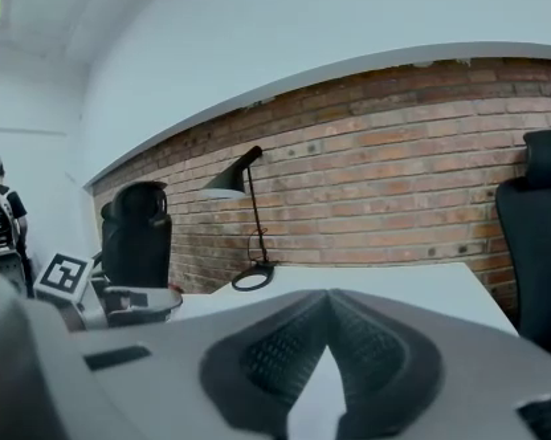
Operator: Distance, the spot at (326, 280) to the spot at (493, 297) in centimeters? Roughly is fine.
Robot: 64 cm
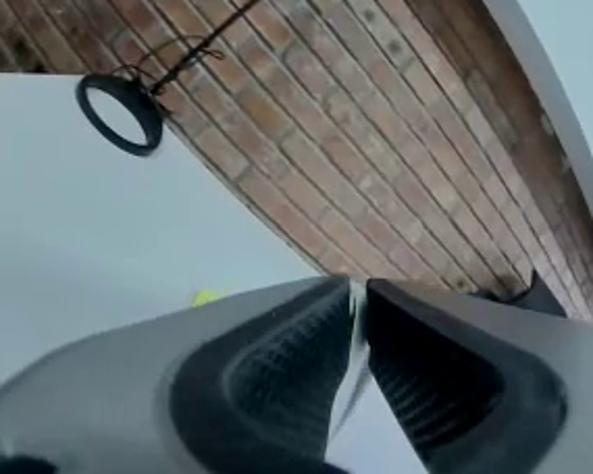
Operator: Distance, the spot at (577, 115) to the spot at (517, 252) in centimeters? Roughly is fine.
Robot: 45 cm
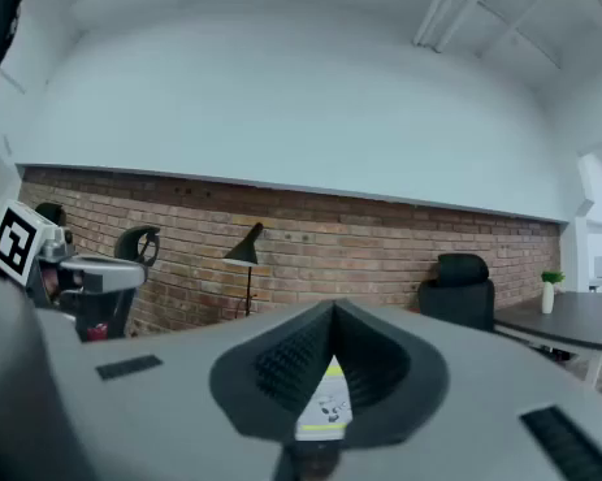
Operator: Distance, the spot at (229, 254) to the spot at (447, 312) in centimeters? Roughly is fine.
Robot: 107 cm
